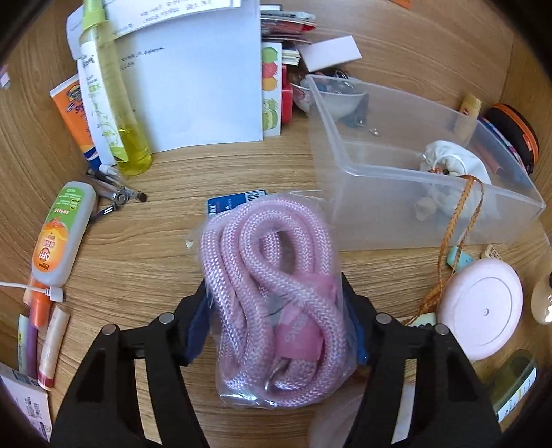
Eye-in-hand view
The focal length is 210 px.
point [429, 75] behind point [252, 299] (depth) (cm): 14.2
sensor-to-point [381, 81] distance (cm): 26.2
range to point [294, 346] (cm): 7.9
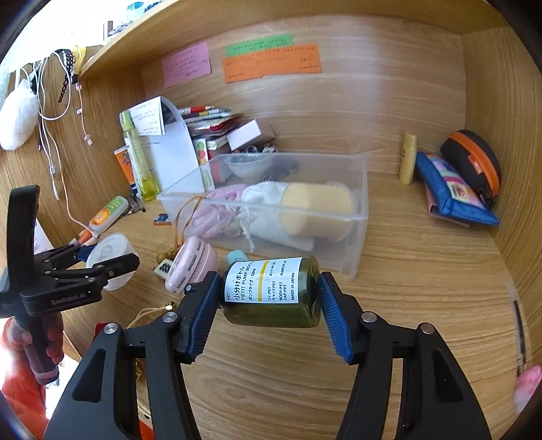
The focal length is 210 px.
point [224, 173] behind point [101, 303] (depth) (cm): 19.4
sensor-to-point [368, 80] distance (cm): 29.2
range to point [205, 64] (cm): 35.7
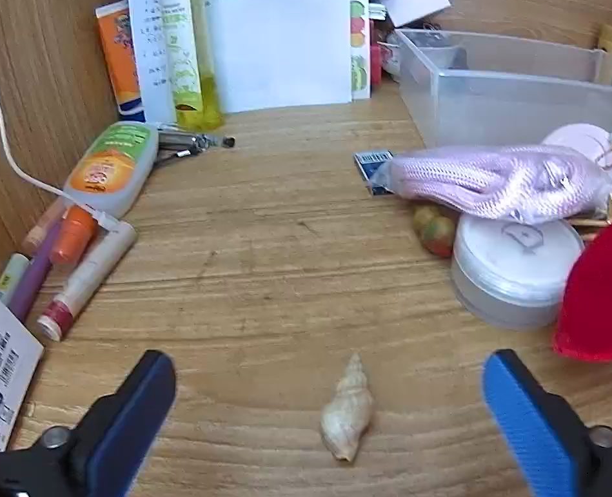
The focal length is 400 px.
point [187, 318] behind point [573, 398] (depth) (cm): 5.5
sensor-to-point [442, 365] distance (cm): 15.0
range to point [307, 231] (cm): 22.5
